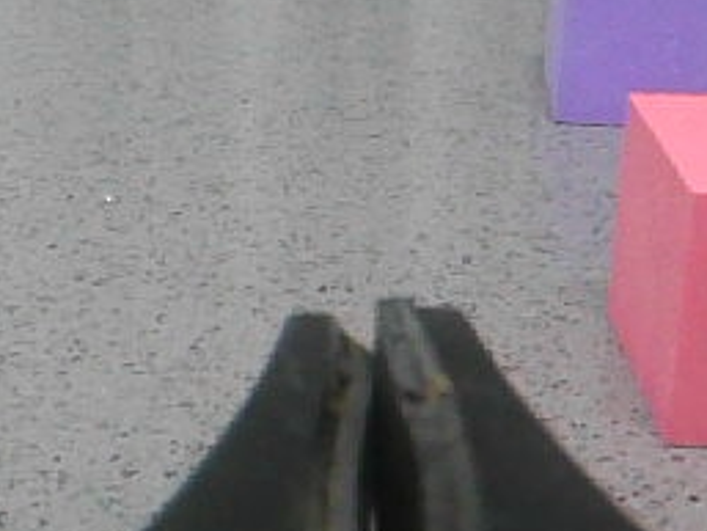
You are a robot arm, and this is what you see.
The point at [515, 400] appears at a camera distance of 102 mm.
The distance from the camera to the point at [50, 136] is 450 mm.
In the depth comparison of the point at [356, 411] and the point at [647, 496], the closer one is the point at [356, 411].
Relative to the camera, the point at [138, 397] sits at a depth of 308 mm.
The point at [573, 138] lies at roughly 462 mm from the camera.
